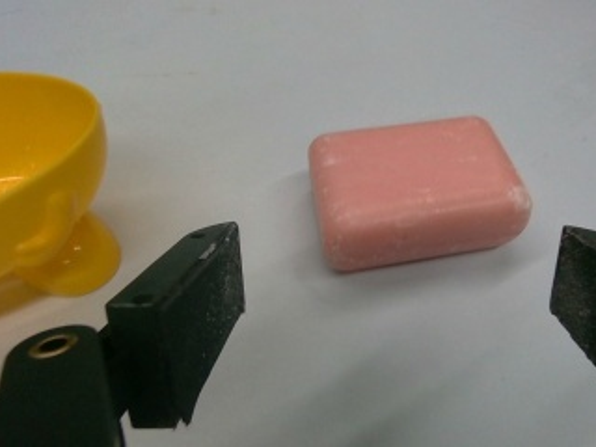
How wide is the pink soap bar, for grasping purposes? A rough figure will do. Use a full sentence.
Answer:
To grasp the pink soap bar, the gripper must open about 5 cm.
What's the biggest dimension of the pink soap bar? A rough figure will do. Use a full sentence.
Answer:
The object referred to as the pink soap bar is roughly 7 cm long.
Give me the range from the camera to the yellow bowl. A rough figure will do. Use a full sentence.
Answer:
Along the camera's viewing axis, the yellow bowl is 11 cm out.
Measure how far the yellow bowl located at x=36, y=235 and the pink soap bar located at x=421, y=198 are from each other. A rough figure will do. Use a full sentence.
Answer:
The straight-line distance between the yellow bowl located at x=36, y=235 and the pink soap bar located at x=421, y=198 is 12 cm.
